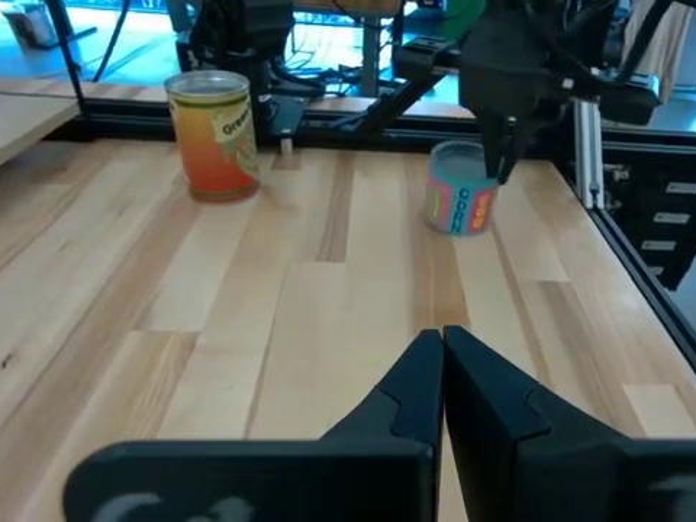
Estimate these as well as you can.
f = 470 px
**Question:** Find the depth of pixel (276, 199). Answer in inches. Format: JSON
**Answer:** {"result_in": 17.7}

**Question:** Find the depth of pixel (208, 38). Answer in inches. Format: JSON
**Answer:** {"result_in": 19.1}

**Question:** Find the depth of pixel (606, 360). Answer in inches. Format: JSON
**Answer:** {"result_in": 11.4}

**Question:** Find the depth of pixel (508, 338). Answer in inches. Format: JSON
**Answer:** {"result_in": 12.0}

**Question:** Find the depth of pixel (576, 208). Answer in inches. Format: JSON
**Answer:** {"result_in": 17.6}

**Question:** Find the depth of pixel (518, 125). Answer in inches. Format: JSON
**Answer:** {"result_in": 12.6}

